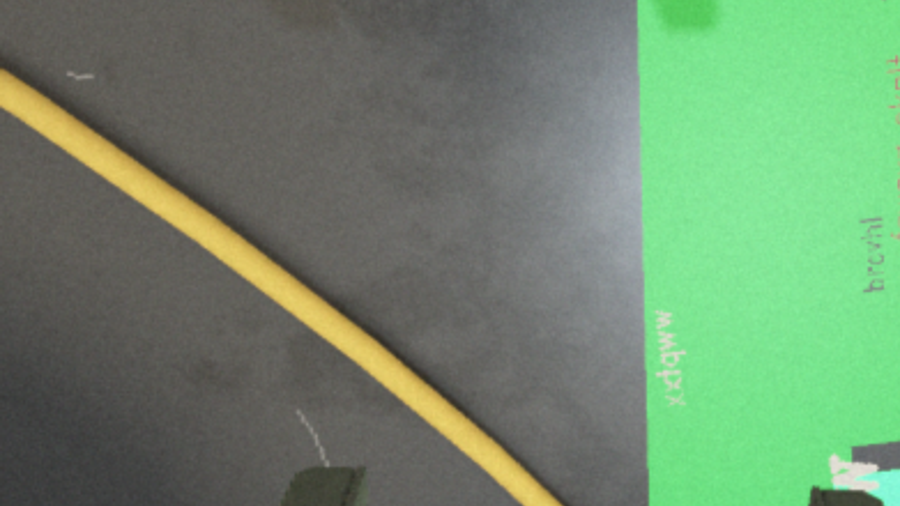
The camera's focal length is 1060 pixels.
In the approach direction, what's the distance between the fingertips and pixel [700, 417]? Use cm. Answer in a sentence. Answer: The approach depth from the fingertips to pixel [700, 417] is about 6.4 cm.
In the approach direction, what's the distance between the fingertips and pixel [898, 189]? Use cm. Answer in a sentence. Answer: The approach depth from the fingertips to pixel [898, 189] is about 6.5 cm.
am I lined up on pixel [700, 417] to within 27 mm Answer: Nope.
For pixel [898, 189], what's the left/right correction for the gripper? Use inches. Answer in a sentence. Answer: With respect to the gripper tips, the lateral displacement of pixel [898, 189] is 1.9 in to the right.
